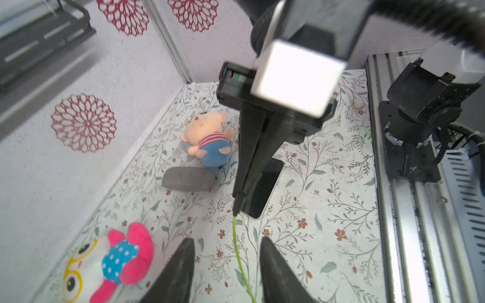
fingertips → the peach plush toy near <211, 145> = 352 mm
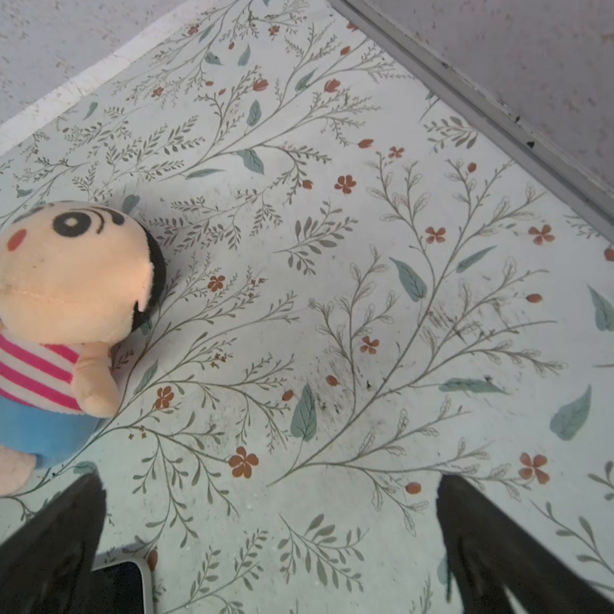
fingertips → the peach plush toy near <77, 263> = 188 mm
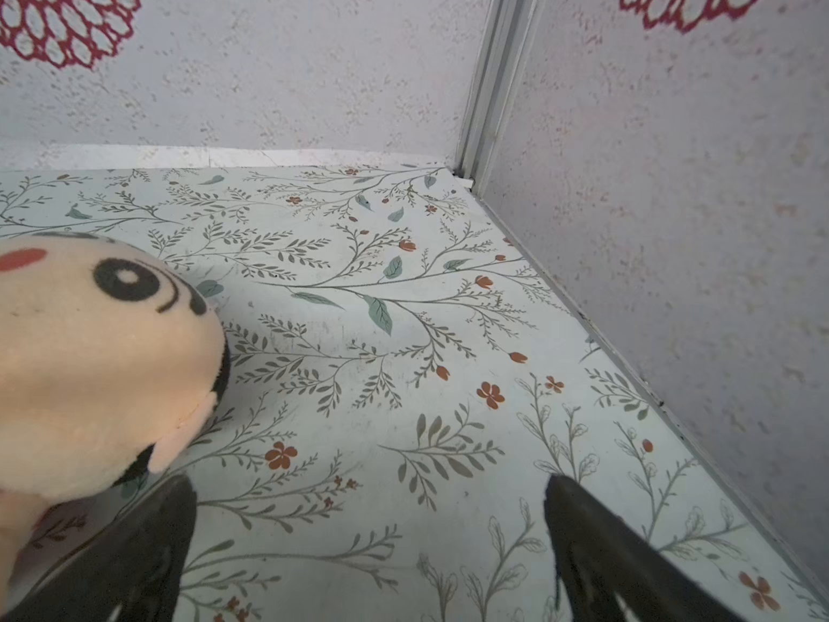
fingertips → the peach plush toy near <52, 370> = 112 mm
